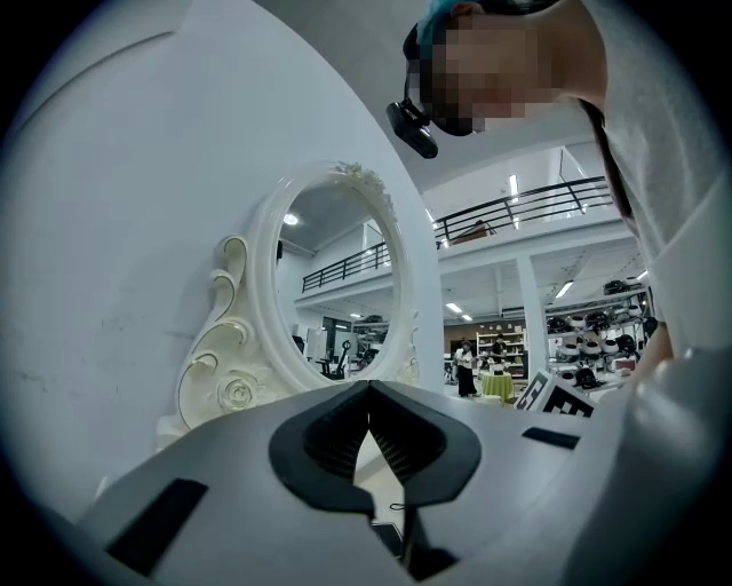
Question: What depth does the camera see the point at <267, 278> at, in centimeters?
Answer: 26.4 centimeters

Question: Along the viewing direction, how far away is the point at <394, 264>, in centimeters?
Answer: 64.5 centimeters

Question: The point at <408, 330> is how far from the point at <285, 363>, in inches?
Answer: 17.6 inches

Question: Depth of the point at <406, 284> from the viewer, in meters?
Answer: 0.636 meters

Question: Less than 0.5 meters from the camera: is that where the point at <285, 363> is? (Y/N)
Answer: Y

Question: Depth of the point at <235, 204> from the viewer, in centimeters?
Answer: 24.0 centimeters

